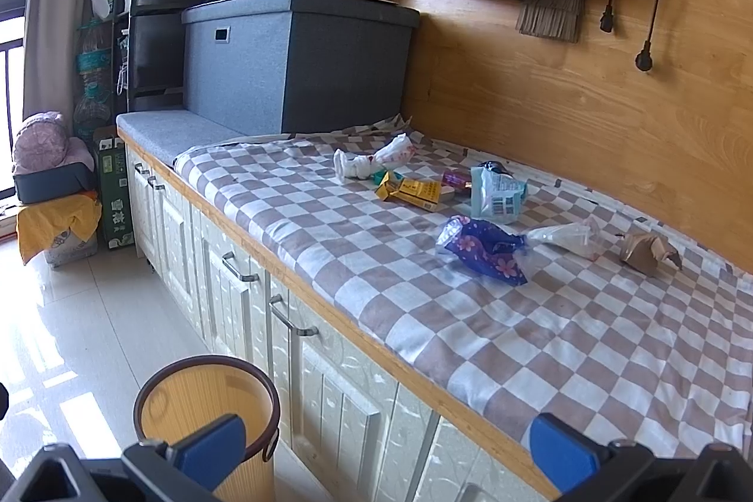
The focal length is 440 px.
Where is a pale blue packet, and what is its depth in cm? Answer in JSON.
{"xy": [495, 196], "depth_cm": 66.2}
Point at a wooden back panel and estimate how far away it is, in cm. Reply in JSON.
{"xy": [649, 122], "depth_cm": 67.2}
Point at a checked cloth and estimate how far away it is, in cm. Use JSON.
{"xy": [382, 277], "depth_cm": 47.6}
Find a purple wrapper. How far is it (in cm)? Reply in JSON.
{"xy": [480, 247], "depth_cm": 49.5}
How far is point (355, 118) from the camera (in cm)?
98.9
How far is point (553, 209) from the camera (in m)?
0.77
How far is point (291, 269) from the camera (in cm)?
52.7
